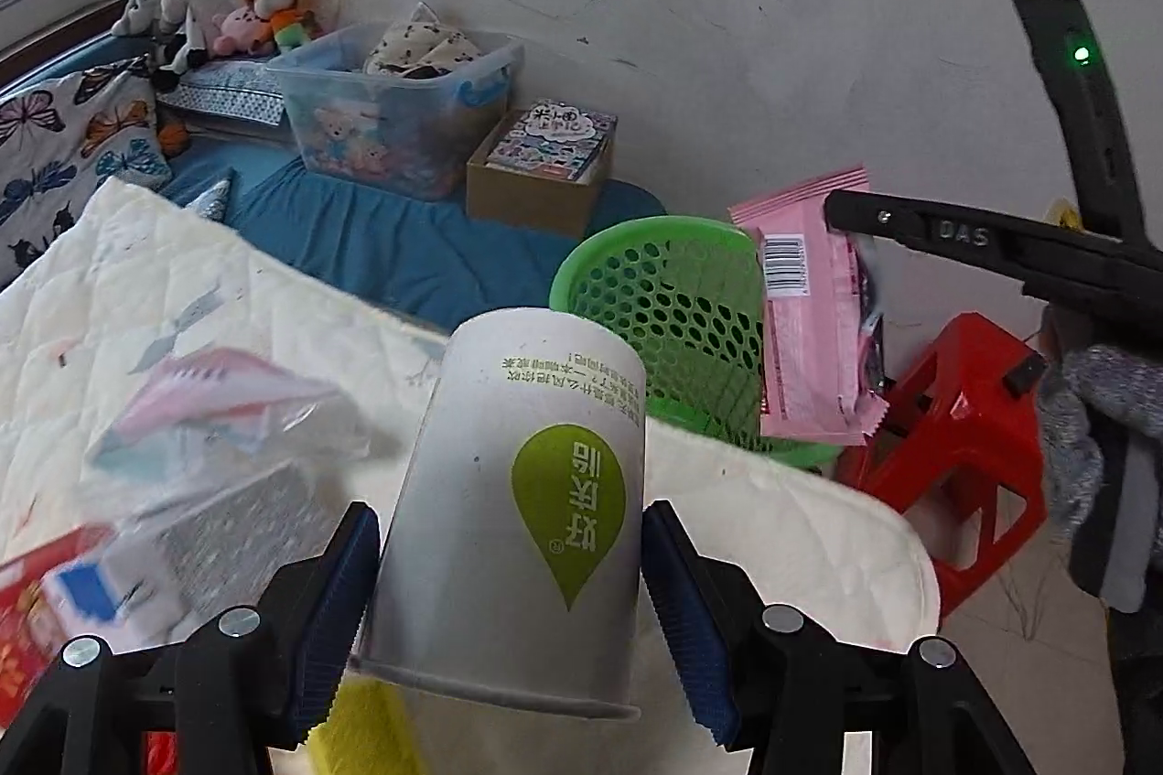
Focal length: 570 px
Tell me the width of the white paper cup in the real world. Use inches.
1.8 inches.
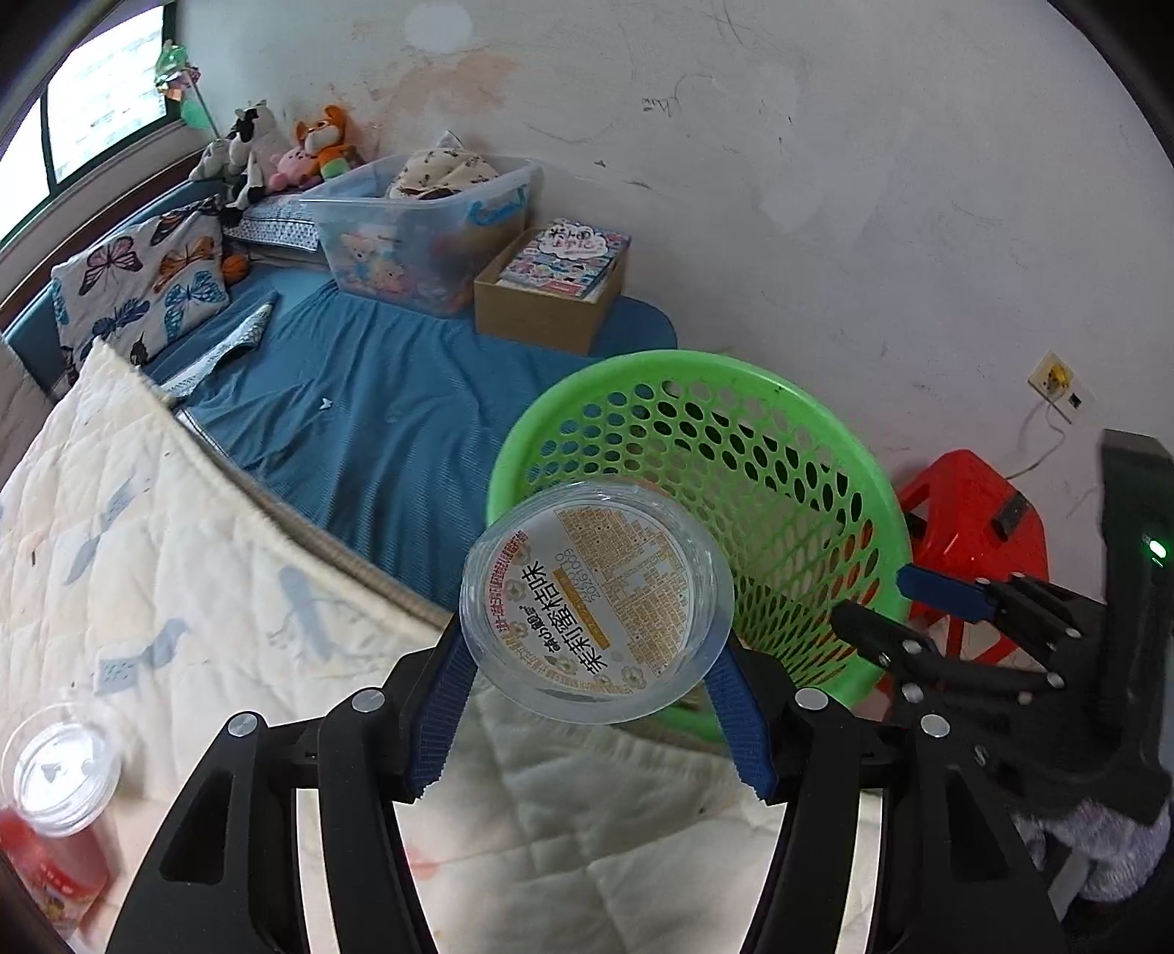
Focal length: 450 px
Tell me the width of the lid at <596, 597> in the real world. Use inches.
2.6 inches.
